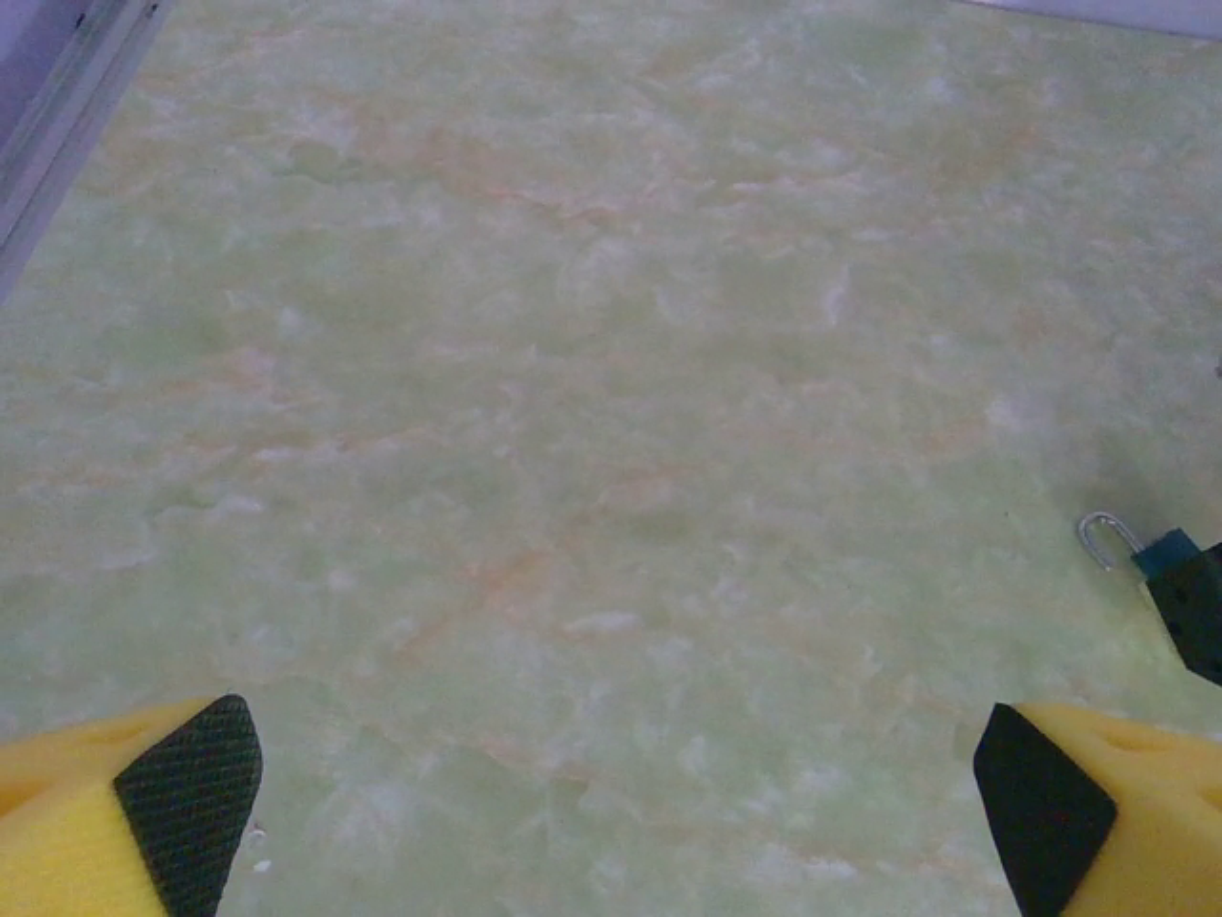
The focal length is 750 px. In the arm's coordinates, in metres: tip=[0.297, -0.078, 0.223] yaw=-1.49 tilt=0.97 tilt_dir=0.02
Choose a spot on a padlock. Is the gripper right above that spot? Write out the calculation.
Padlock: pixel (1180, 574)
Spot straight below the gripper: (570, 782)
Offset right in the picture ≈ 0.249 m
Offset up in the picture ≈ 0.082 m
Picture right, in the arm's axes = (cos(yaw), sin(yaw)) = (cos(-1.49), sin(-1.49)) = (0.081, -0.997)
Picture up, in the arm's axes = (-sin(yaw), cos(yaw)) = (0.997, 0.081)
Move = offset right * picture right + offset up * picture up = 0.249 * (0.081, -0.997) + 0.082 * (0.997, 0.081) = (0.102, -0.242) m
Target = tip + move = (0.297, -0.078) + (0.102, -0.242) = (0.399, -0.320) m
Length of the move = sqrt(0.102^2 + (-0.242)^2) = 0.263 m
Lined up (within 0.02 m)? 0.263 >= 0.02, so no
